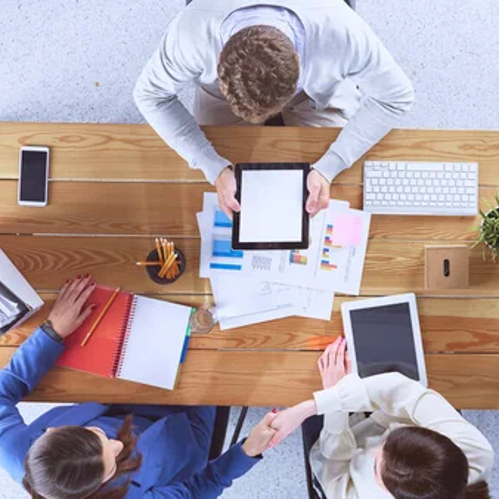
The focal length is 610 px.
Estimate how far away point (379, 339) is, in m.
1.633
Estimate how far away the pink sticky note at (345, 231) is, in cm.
163.3
